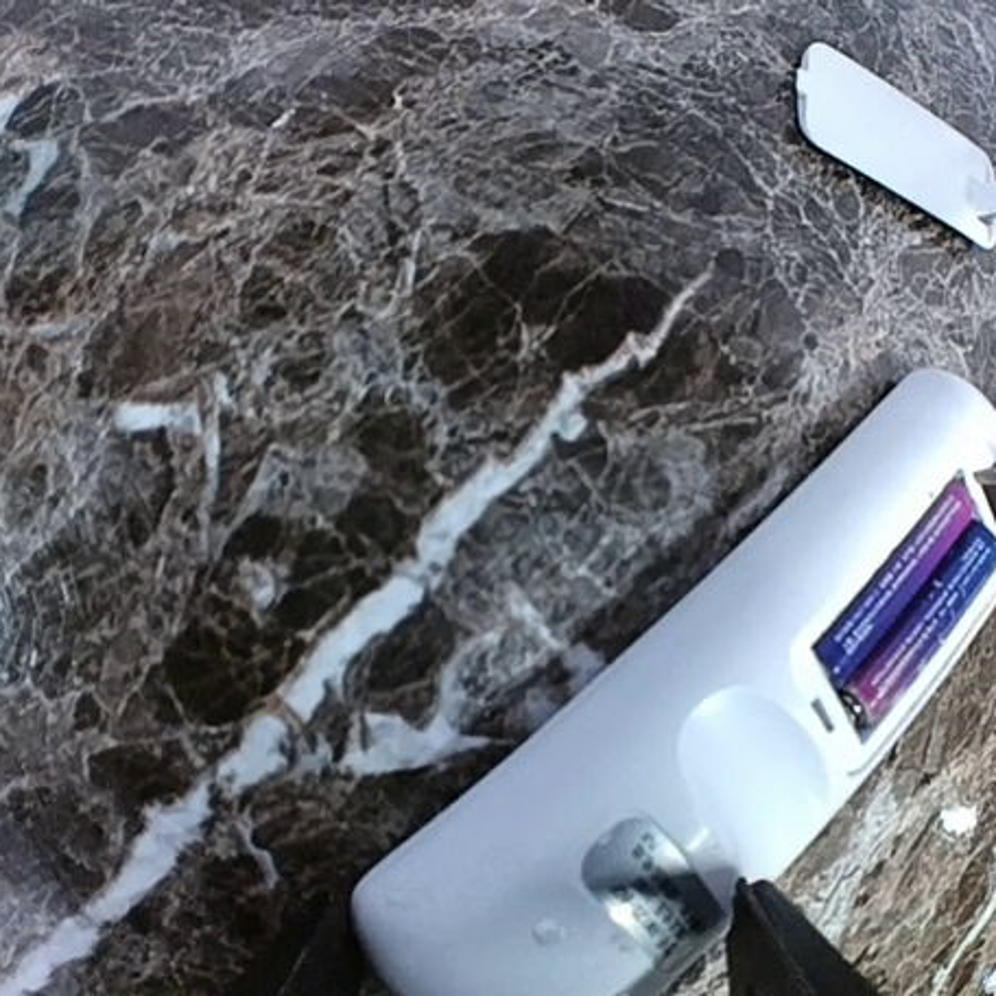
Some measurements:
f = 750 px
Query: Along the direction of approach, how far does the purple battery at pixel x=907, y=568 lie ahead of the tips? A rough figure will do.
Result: 0.03 m in the pointing direction.
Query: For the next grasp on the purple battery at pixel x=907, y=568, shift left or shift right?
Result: From what I can see, right.
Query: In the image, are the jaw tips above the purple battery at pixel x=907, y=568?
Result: No.
